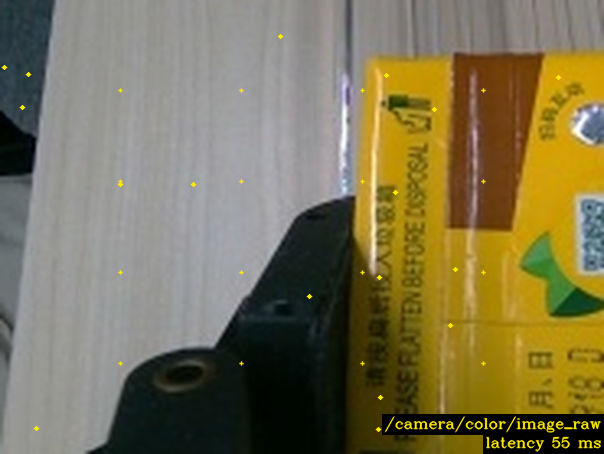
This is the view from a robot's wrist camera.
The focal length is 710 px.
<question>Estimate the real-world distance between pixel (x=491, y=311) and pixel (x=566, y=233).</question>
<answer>1 cm</answer>
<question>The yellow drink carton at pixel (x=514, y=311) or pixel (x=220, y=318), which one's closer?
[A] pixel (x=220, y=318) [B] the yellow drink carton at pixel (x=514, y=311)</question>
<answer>B</answer>
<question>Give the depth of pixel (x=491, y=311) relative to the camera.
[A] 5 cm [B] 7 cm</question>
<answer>B</answer>
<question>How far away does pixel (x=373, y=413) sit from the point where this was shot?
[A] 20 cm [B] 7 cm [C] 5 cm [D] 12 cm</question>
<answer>B</answer>
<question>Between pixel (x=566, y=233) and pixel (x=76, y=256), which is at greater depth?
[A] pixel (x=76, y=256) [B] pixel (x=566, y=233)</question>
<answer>A</answer>
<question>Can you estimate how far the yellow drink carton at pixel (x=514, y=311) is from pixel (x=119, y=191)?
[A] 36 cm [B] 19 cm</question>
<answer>B</answer>
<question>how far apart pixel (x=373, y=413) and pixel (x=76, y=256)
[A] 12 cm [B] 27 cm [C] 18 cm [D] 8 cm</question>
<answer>C</answer>
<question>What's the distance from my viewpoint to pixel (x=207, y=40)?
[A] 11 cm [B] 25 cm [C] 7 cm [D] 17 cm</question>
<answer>B</answer>
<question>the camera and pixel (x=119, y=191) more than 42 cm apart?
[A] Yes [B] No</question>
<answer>B</answer>
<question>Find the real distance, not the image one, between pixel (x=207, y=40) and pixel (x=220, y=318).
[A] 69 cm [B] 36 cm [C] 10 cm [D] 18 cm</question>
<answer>C</answer>
